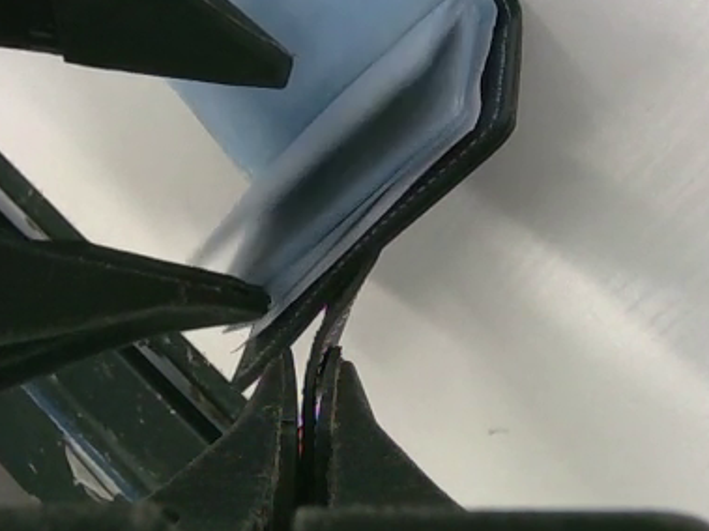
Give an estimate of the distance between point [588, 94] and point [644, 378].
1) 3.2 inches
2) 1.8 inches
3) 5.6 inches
1) 3.2 inches
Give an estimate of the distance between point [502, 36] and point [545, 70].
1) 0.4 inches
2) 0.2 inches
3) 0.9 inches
3) 0.9 inches
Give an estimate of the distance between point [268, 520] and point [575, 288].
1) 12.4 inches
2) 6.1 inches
2) 6.1 inches
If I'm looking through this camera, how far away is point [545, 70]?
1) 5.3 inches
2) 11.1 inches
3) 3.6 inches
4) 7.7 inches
4) 7.7 inches
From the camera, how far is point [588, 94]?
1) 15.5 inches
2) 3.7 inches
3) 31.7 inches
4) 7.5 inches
4) 7.5 inches
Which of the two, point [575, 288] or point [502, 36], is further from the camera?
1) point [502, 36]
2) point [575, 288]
2) point [575, 288]
